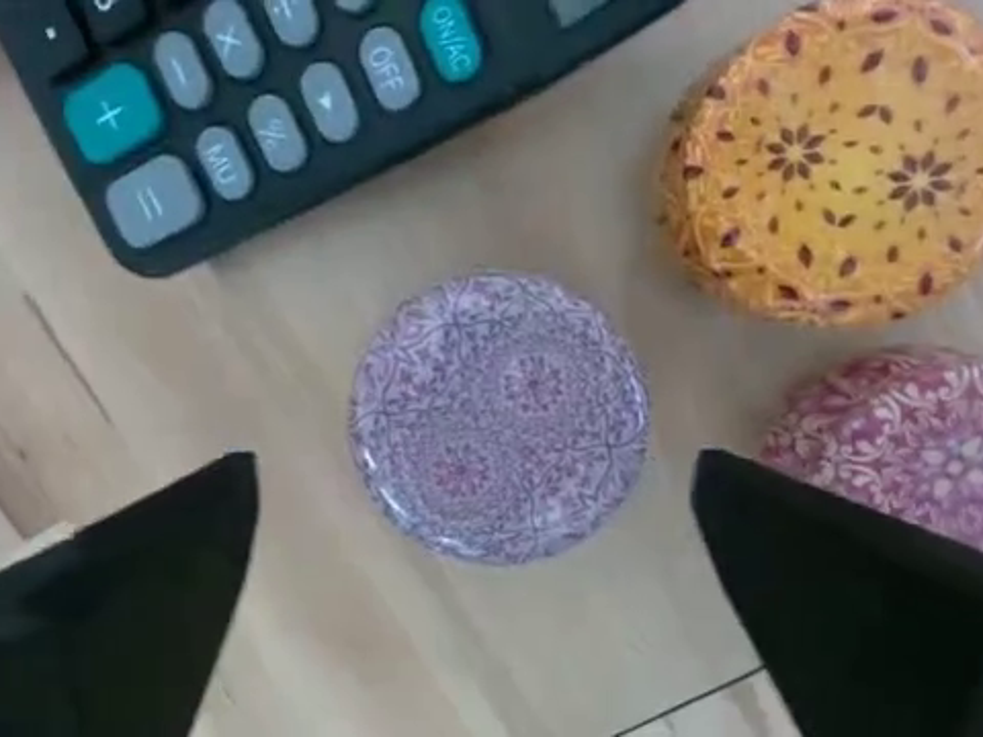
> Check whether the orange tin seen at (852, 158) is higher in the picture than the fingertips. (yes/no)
Yes.
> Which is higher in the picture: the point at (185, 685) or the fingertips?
The fingertips.
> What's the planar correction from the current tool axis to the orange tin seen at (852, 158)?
0.069 metres right / 0.049 metres up.
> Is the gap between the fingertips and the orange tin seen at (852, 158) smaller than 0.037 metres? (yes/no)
No.
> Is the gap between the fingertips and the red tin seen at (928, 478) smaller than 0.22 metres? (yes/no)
Yes.
